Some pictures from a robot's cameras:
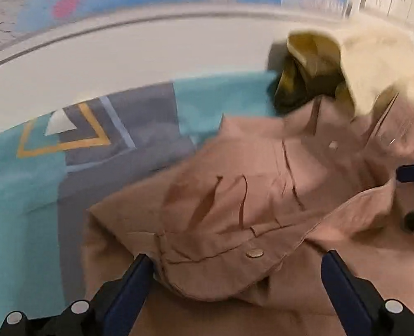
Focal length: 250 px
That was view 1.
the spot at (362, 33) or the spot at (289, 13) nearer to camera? spot at (289, 13)
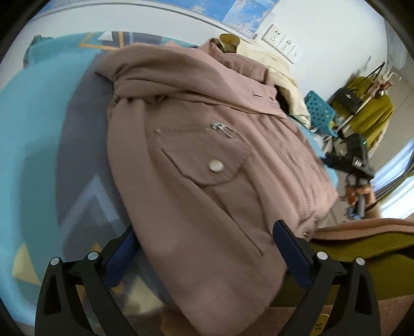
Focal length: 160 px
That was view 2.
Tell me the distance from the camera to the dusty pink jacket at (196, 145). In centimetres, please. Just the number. 16.3
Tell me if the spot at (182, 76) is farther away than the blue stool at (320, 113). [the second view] No.
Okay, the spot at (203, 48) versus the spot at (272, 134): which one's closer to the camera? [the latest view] spot at (272, 134)
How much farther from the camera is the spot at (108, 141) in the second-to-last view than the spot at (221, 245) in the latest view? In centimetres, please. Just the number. 21.4
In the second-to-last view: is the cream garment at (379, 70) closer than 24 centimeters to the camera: No.
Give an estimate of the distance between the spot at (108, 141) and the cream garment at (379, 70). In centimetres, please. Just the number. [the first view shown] 40.6
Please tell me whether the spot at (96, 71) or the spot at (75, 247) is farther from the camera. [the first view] spot at (96, 71)
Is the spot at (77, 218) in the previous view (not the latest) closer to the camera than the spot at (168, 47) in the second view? No.
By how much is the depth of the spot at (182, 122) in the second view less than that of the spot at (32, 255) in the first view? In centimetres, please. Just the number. 3.5
